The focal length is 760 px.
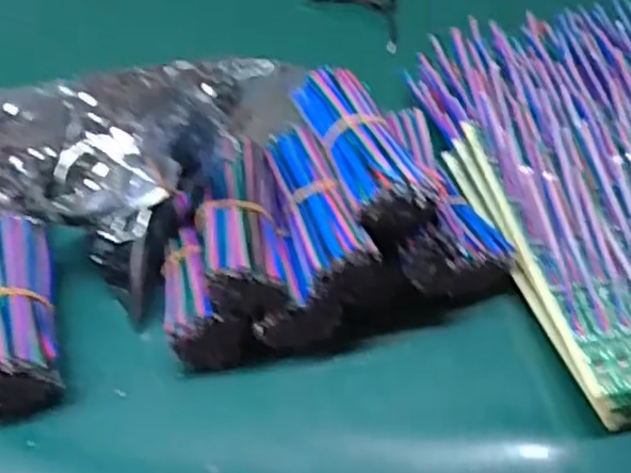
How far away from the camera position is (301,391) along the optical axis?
1.245 ft

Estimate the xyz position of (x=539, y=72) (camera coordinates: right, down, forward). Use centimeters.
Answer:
(14.6, -10.6, 48.6)

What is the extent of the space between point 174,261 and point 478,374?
0.552 ft

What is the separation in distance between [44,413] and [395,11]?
0.429 m

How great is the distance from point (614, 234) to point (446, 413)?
0.134 metres

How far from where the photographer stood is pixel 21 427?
14.55 inches

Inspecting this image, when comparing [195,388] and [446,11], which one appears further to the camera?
[446,11]

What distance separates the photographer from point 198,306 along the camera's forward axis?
0.372 m

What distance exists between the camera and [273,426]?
36.5cm

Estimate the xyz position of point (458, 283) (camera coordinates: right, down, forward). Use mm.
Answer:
(80, 26, 418)

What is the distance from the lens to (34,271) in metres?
0.405

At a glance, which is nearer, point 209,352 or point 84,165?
point 209,352

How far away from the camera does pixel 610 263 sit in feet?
1.278

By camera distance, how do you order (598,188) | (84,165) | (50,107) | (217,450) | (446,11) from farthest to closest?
(446,11), (50,107), (84,165), (598,188), (217,450)

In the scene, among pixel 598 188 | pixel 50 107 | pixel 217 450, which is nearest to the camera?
pixel 217 450

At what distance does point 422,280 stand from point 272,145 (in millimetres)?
112

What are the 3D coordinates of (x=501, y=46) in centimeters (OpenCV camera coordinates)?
(12.4, -12.7, 50.1)

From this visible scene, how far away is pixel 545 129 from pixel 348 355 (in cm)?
18.0

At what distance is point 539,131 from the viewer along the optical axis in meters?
0.446

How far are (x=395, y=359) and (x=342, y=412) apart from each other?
0.143 ft

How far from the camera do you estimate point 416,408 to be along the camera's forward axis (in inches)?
14.59

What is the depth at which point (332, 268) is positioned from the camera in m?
0.363

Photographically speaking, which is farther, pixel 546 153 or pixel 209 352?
pixel 546 153
